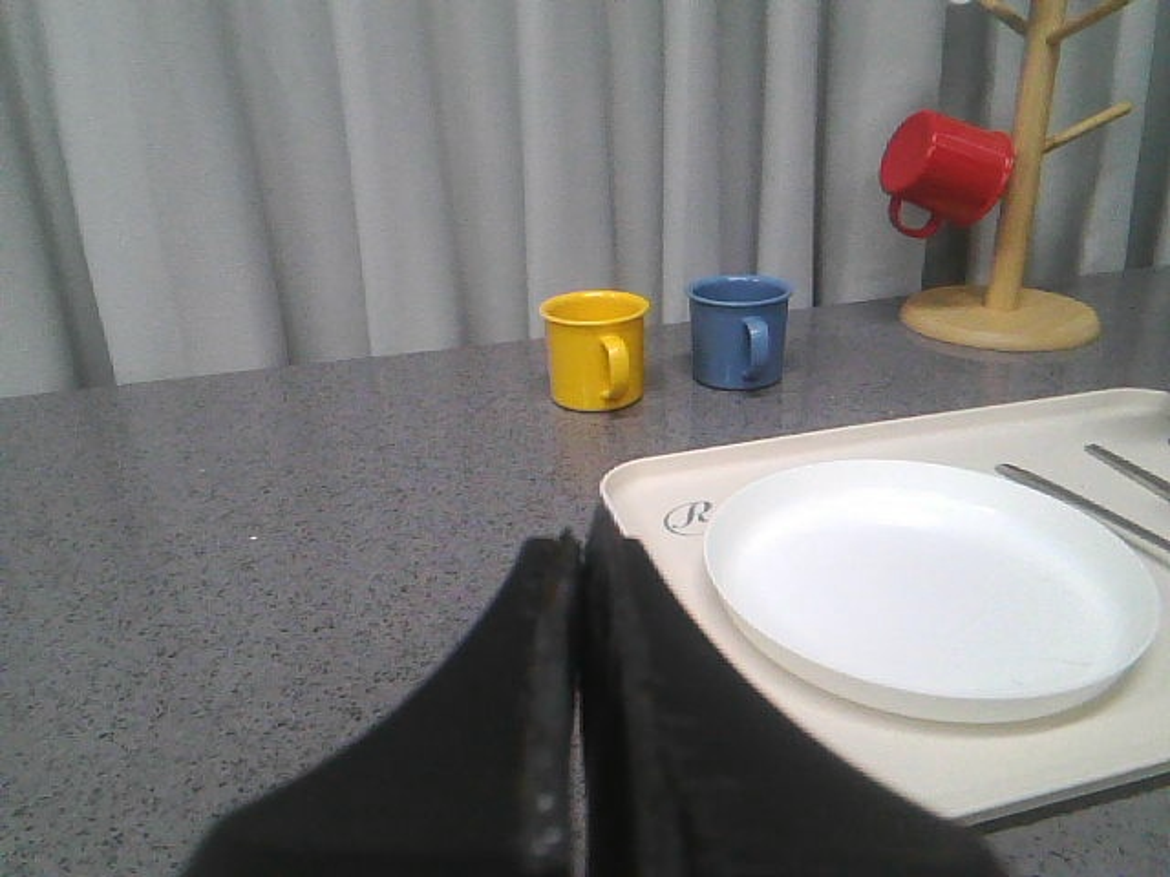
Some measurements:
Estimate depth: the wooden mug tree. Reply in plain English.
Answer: I'd estimate 75.8 cm.
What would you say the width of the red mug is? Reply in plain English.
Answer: 9.5 cm or so.
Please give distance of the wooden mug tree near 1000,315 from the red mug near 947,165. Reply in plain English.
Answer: Around 15.2 cm.
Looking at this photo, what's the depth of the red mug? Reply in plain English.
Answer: Its depth is about 68.0 cm.
